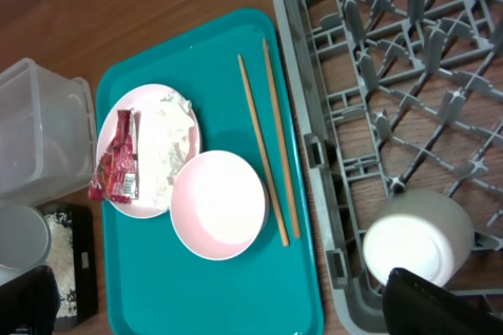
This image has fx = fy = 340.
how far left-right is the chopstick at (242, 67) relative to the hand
right 2.5 cm
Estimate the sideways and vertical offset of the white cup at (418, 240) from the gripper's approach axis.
right 13.1 cm, down 7.1 cm
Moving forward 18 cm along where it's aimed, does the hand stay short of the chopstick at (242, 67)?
yes
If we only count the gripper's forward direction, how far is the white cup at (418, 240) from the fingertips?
11.3 cm
